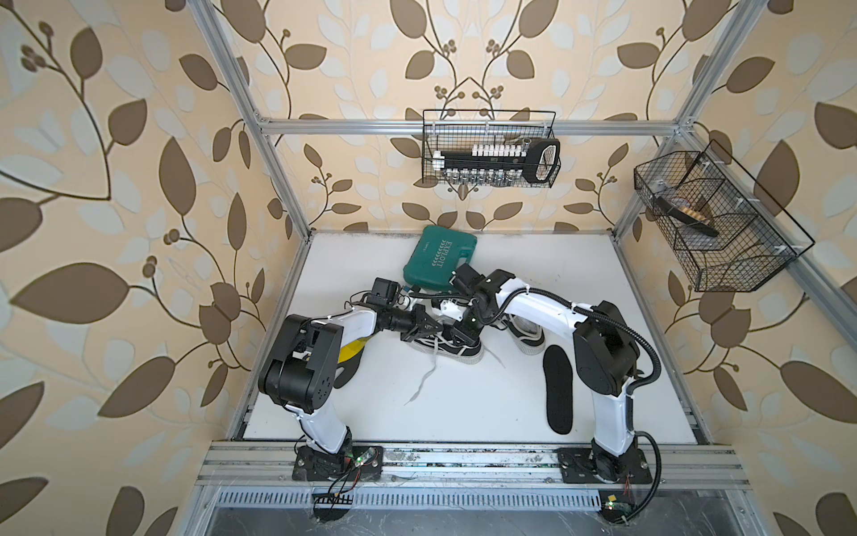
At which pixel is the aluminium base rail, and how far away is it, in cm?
(236, 475), 73.7 cm
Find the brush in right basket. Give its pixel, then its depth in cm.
(680, 207), 76.1 cm
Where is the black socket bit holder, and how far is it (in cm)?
(538, 160), 85.3 cm
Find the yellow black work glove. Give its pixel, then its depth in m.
(349, 357), 0.898 m
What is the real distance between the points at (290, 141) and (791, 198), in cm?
122.1
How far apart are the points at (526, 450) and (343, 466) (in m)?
0.42
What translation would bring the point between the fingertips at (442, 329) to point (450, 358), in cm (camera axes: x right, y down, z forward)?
2.2, 8.0, 0.7
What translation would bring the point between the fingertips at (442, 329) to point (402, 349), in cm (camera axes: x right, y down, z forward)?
-11.3, 6.3, 3.9
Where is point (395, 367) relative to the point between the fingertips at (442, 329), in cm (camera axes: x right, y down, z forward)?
-13.1, 11.1, 2.4
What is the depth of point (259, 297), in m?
0.99
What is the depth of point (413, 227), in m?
1.22
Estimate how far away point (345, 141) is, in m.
0.99
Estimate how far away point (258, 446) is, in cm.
78.8
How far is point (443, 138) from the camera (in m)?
0.95
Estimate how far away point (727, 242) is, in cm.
74.9
